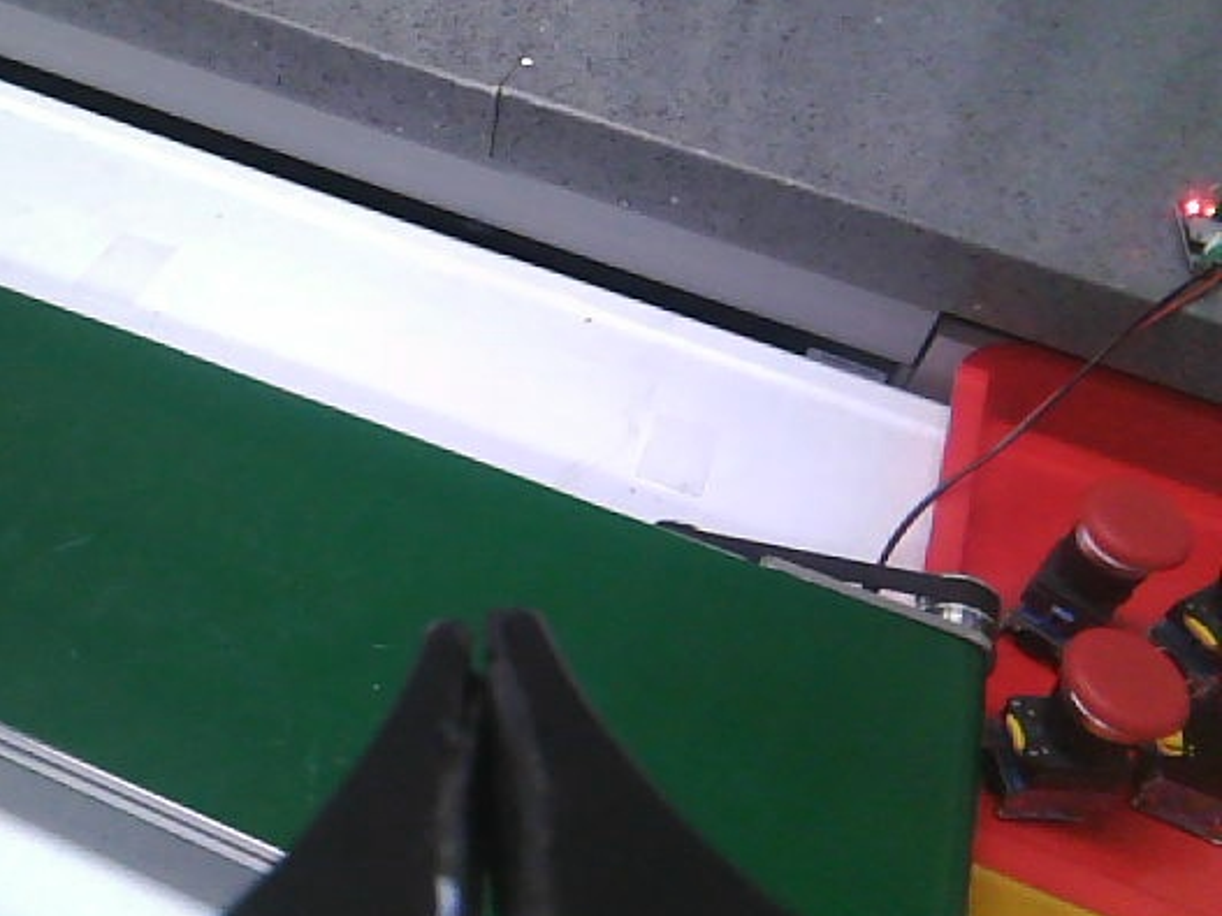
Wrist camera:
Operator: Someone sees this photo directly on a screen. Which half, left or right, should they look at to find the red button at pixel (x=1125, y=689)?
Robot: right
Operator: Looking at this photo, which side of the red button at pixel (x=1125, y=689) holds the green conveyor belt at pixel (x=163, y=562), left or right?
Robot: left
